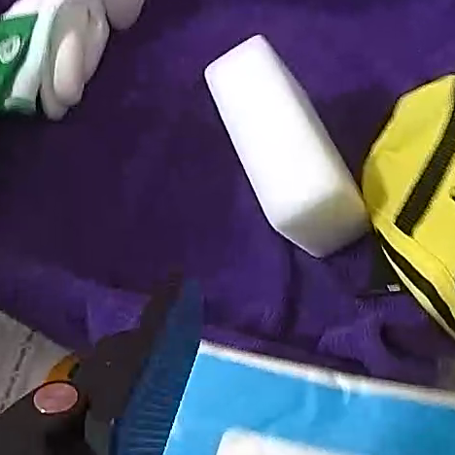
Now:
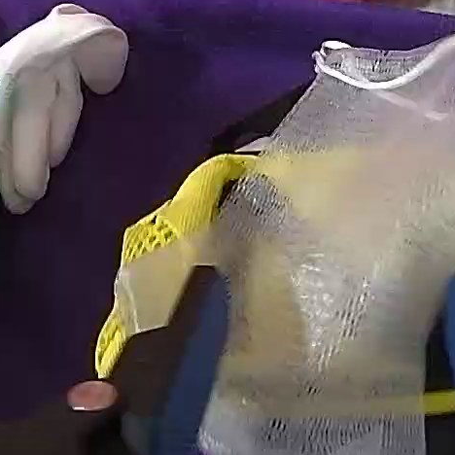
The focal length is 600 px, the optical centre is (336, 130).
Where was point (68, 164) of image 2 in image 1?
[95, 81]
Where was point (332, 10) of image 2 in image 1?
out of view
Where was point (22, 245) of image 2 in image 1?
[58, 143]
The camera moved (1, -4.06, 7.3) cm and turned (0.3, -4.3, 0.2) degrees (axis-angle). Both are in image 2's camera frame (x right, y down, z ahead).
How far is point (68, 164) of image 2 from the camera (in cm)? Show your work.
In image 1: (95, 81)
Lens distortion: too large to triangulate
Depth: about 25.2 cm
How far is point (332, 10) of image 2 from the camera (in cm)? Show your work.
In image 1: out of view, so can't triangulate
Depth: about 24.2 cm
